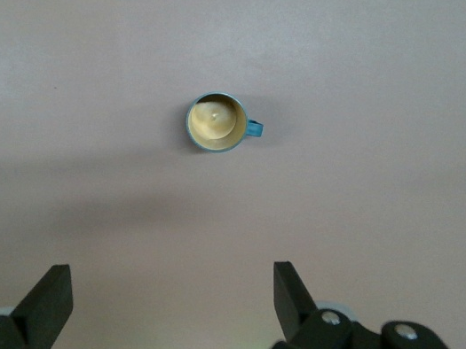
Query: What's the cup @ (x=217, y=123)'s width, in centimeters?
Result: Approximately 9.4 cm.
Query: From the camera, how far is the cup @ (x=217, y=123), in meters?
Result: Depth: 0.555 m.
